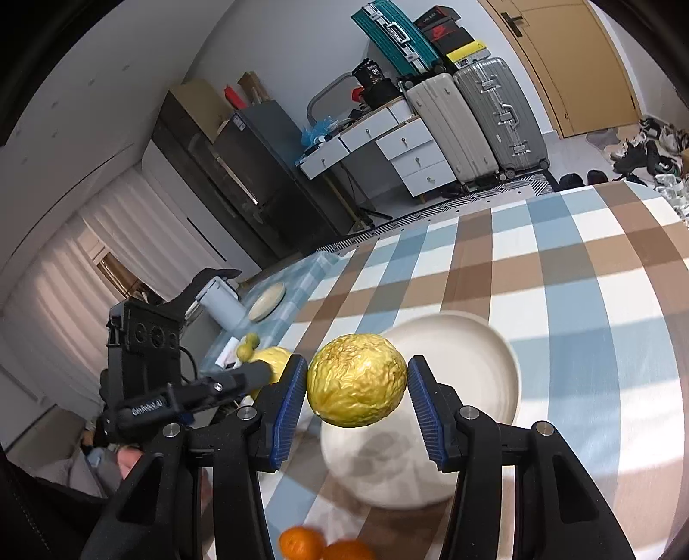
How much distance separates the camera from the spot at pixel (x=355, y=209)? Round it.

1.98 m.

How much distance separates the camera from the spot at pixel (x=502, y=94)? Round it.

0.84 m.

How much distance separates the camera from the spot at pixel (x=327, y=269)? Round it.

0.93 m.

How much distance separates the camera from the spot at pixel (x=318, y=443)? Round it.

0.24 m.

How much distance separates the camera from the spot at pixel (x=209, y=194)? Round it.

2.21 m.

